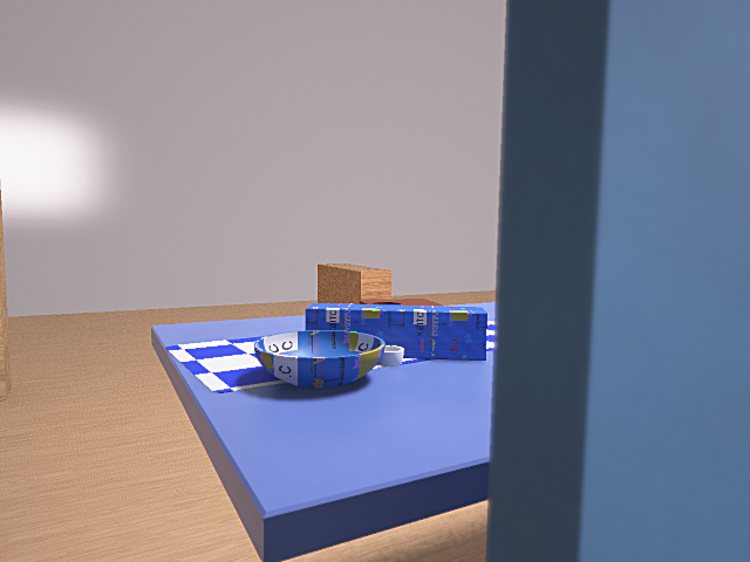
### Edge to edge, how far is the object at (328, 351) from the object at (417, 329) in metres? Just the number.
0.025

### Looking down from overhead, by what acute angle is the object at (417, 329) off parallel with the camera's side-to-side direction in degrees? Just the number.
4

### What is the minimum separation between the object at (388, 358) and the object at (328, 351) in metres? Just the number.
0.018

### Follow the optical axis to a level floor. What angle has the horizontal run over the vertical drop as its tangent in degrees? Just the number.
84

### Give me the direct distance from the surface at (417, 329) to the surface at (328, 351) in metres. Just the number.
0.102

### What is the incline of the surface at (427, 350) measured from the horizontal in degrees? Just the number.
90

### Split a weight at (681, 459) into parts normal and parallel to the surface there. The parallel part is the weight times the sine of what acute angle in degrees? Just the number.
90

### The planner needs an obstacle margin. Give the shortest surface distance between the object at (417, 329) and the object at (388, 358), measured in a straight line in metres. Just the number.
0.006

